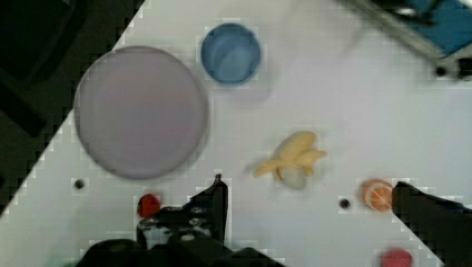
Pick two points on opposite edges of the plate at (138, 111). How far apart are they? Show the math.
Real size: about 22.7 cm
Opposite edges: (83, 147), (196, 78)
Size in pixels = sqrt((196 - 83)^2 + (147 - 78)^2) = 132 px
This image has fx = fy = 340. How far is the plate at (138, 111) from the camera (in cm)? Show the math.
Depth = focal length * real size / size in pixels = 340 * 22.7 / 132 = 58.5 cm
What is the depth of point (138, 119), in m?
0.60
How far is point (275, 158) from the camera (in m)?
0.63
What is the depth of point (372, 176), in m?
0.65
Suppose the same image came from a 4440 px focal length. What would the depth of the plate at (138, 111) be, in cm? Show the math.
Depth = focal length * real size / size in pixels = 4440 * 22.7 / 132 = 763.5 cm
